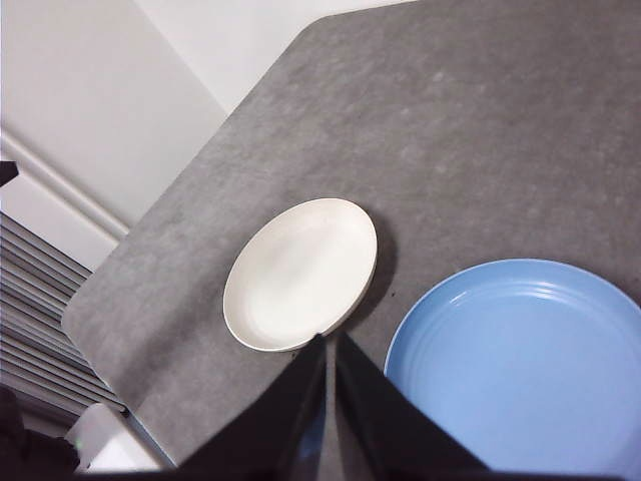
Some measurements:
Query: Is the white plate at (x=298, y=278) located at the right of the gripper, in this picture? Yes or no?
Result: no
Query: How far laterally do the gripper fingers have to travel to be aligned with the blue plate at (x=517, y=353)? Report lengths in millimeters.
Result: From here, 148 millimetres right.
Query: Estimate the camera's range to the white plate at (x=298, y=278). Report lengths in millimeters.
Result: About 523 millimetres from the camera.
Query: Up-down offset from the TCP line to the blue plate at (x=517, y=353), per the wrist camera? Report lengths in millimeters.
Result: Should be 141 millimetres down.
